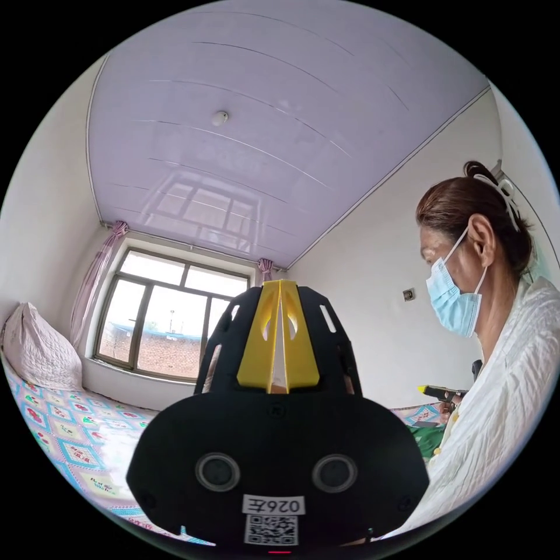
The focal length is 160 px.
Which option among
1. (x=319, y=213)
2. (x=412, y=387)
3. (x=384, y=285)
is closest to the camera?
(x=412, y=387)

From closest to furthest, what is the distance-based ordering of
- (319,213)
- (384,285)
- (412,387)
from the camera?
(412,387) < (384,285) < (319,213)

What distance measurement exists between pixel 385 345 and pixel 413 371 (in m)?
0.421

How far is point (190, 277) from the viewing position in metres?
2.521

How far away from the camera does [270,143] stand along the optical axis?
1.381m

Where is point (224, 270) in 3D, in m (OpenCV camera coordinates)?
(-1.099, -0.256, 2.890)

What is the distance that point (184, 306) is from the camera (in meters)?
2.270

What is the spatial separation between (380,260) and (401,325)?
0.796 m

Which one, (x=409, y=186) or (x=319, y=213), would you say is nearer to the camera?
(x=409, y=186)

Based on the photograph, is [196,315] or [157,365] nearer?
[157,365]

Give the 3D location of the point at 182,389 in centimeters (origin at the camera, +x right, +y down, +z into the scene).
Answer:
(-125.3, 129.4, 153.8)

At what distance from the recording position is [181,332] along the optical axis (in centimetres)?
209.2

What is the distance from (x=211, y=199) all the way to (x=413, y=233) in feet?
8.272

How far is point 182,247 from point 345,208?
9.014ft

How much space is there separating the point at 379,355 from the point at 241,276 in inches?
100.93

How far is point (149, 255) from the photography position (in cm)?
222.8

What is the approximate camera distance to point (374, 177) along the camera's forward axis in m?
1.756

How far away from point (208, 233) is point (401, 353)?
3039 mm

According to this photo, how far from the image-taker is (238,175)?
5.483 feet

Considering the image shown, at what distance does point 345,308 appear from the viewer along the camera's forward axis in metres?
2.027

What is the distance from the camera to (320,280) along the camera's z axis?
99.33 inches

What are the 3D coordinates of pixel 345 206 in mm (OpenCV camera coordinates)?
(919, -1162, 2193)
